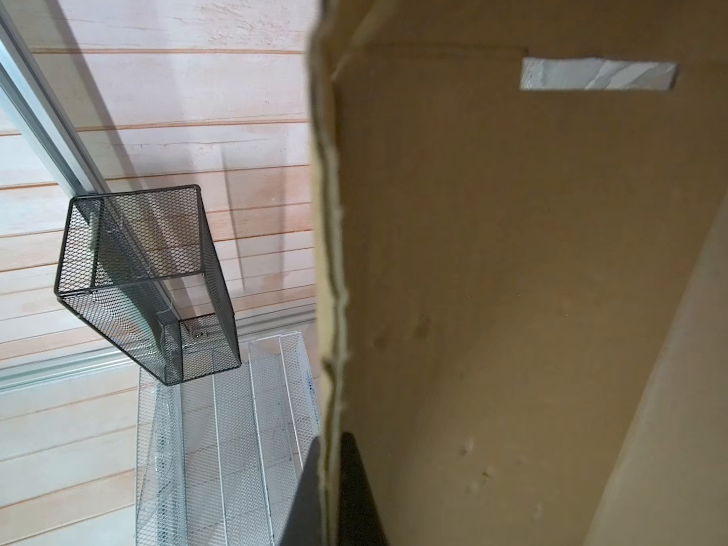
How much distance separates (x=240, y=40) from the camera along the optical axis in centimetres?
29.9

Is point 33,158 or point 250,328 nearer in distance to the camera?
point 33,158

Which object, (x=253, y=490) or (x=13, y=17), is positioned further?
(x=253, y=490)

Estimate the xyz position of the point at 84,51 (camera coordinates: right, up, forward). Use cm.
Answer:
(-24.8, 18.4, 26.5)

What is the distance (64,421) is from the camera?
59.7cm

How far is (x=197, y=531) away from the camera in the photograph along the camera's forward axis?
0.56 m

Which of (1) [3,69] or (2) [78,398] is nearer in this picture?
(1) [3,69]

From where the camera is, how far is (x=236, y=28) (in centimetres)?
29.0

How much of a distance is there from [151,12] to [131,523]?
0.74 meters

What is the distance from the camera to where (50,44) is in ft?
0.83

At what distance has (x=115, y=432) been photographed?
61.4 centimetres

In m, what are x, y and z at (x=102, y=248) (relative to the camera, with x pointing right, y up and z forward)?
(-0.260, 0.023, 0.304)

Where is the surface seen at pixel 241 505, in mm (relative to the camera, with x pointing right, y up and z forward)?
(-225, -395, 594)

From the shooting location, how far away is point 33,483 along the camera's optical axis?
0.55 meters

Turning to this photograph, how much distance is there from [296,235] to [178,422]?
0.41 metres

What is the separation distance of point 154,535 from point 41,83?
62.1 cm

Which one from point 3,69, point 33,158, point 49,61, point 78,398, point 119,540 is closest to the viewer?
point 3,69

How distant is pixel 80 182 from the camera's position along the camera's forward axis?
308 millimetres

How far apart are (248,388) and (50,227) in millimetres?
436

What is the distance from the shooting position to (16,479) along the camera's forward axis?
1.782 feet

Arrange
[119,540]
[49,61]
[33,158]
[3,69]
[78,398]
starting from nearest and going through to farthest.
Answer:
1. [3,69]
2. [49,61]
3. [33,158]
4. [119,540]
5. [78,398]

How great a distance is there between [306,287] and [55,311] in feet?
1.47

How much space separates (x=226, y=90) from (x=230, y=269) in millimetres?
325
